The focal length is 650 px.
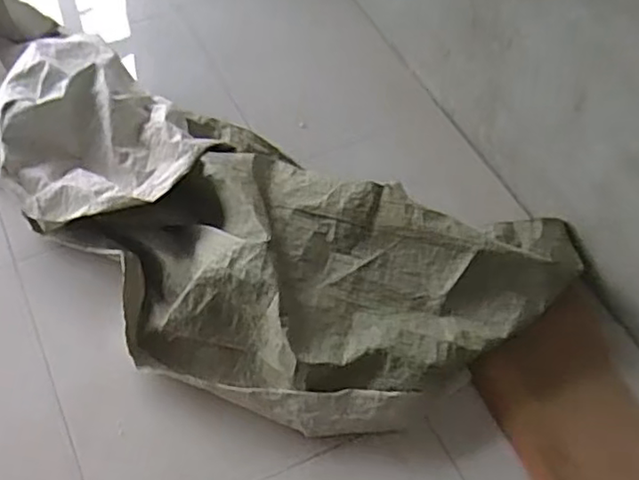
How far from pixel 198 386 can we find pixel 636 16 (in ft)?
3.84

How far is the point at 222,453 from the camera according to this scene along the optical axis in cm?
140.0

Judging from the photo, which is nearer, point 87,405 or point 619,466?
point 87,405

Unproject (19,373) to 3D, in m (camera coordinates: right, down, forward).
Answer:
(-0.711, 0.317, 1.437)

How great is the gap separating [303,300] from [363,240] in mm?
219

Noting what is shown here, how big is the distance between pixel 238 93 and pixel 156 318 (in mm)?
1457

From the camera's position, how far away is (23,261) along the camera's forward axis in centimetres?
157.4

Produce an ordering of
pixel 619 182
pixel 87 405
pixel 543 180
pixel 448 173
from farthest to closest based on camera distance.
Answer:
pixel 448 173, pixel 543 180, pixel 619 182, pixel 87 405

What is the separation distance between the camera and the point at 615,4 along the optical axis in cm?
143.3

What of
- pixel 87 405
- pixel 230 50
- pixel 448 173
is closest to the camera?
pixel 87 405

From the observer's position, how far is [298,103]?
2591mm

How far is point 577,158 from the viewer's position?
64.12 inches

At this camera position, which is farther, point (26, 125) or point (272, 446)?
point (26, 125)

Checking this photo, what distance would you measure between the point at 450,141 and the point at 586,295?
58.4cm

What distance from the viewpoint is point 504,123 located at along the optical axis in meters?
1.78

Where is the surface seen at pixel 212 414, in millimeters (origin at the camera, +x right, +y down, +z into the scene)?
(-243, 392, 1421)

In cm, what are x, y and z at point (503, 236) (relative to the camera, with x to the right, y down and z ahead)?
(44.9, -0.6, 171.7)

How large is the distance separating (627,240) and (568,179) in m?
0.20

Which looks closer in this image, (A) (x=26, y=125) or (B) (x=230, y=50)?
(A) (x=26, y=125)

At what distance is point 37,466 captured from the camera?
4.476 ft

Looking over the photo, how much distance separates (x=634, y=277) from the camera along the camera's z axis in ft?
5.27

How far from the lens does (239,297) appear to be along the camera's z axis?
144.2 centimetres

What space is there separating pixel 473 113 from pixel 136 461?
1.26 m
